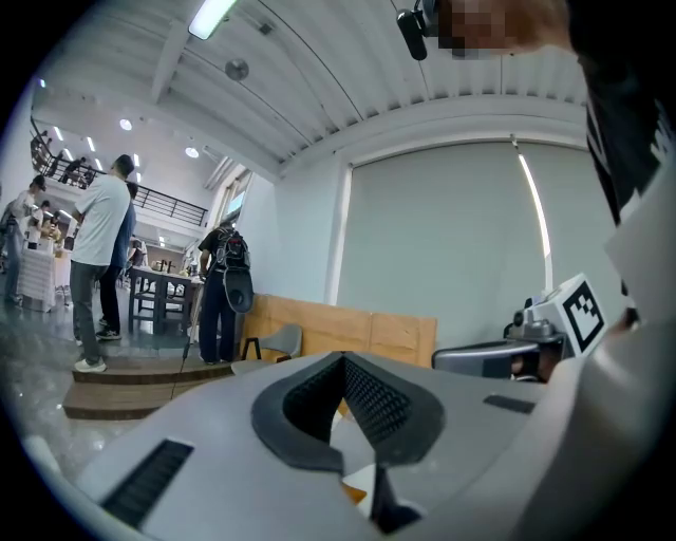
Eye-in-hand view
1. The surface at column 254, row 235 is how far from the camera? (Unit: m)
It's 2.22 m away.
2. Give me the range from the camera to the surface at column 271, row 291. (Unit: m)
Maybe 1.70 m.
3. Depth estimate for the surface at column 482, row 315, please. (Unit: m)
The surface at column 482, row 315 sits about 0.85 m away.
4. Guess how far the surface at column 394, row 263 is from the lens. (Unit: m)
1.25 m or so.
